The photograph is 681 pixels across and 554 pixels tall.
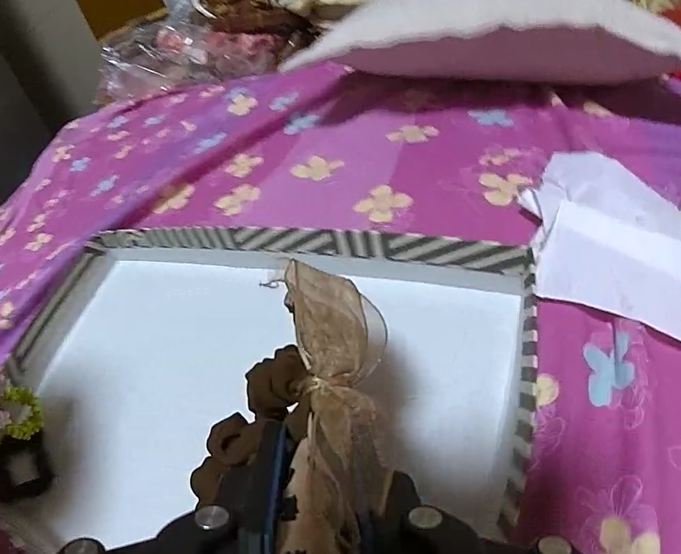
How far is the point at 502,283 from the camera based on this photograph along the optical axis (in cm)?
22.1

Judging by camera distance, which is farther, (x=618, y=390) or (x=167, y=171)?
(x=167, y=171)

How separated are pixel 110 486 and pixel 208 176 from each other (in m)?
0.305

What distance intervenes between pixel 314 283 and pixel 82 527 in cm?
20.1

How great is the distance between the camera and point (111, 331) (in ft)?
0.929

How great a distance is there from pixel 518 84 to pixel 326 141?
221mm

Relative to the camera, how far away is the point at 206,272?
298 mm

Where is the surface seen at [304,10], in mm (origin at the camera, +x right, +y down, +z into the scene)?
(-56, -486, 659)

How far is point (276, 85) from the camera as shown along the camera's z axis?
1.813 ft

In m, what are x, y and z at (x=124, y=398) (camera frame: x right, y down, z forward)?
(-0.137, 0.075, 0.238)

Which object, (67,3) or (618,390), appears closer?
(618,390)

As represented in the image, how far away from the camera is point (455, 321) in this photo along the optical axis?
0.731 feet

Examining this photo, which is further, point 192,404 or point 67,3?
point 67,3

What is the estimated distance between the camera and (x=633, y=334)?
0.179 m

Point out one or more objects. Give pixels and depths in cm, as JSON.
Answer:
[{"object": "folded white paper", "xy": [620, 253], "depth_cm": 20.7}, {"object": "gauze ribbon", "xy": [329, 378], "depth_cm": 11.9}]

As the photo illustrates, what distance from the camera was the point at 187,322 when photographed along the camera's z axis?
26.9cm

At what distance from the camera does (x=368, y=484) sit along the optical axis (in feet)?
0.293
